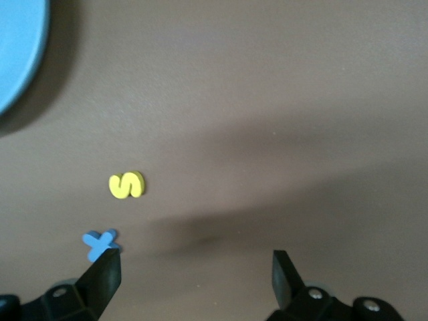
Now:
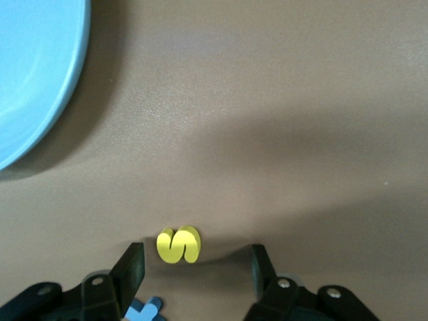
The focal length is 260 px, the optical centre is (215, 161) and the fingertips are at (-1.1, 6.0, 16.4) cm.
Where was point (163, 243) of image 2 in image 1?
[114, 183]
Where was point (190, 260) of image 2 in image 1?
[135, 195]
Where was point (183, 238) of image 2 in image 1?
[129, 178]
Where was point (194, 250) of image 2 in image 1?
[138, 187]
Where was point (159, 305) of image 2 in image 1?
[114, 234]
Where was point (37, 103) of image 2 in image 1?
[5, 78]
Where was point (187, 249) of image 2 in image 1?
[133, 187]
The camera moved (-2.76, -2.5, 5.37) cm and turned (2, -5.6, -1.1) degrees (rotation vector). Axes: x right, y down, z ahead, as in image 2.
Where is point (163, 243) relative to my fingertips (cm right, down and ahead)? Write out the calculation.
Match in image 1: (114, 183)
Lens distortion: small
Without the rotation = (114, 183) rotated by (-2, 5.6, 1.1) degrees = (142, 190)
Shift in y = 190 - 243 = -53 px
Pixels from centre = 190 - 161 = 29 px
Depth = (focal length × move down - pixels from centre × move ahead) / shift = (260 × (-2.5) - 29 × 5.37) / (-53) = (-650 - 155.73) / (-53) = -805.73 / (-53) = 15.2 cm
Right of the camera = (x - centre x) × depth / focal length = (163 - 215) × 15.2 / 260 = -3.0 cm
Down from the camera = (y - centre y) × depth / focal length = (243 - 161) × 15.2 / 260 = 4.8 cm
From the fingertips = (right, down, depth) - fingertips = (-3.0, 4.8, 15.2) - (-1.1, 6.0, 16.4) = (-1.9, -1.2, -1.2) cm
Would the fingertips close on that exact spot? maybe
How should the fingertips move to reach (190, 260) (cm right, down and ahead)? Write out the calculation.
Match in image 1: (135, 195)
Lens distortion: small
Without the rotation = (135, 195) rotated by (-2, 5.6, 1.1) degrees = (161, 202)
Shift in y = 202 - 260 = -58 px
Pixels from centre = 202 - 161 = 41 px
Depth = (focal length × move down - pixels from centre × move ahead) / shift = (260 × (-2.5) - 41 × 5.37) / (-58) = (-650 - 220.17) / (-58) = -870.17 / (-58) = 15.0 cm
Right of the camera = (x - centre x) × depth / focal length = (190 - 215) × 15.0 / 260 = -1.4 cm
Down from the camera = (y - centre y) × depth / focal length = (260 - 161) × 15.0 / 260 = 5.7 cm
From the fingertips = (right, down, depth) - fingertips = (-1.4, 5.7, 15.0) - (-1.1, 6.0, 16.4) = (-0.3, -0.3, -1.4) cm
Would the fingertips close on that exact spot? yes
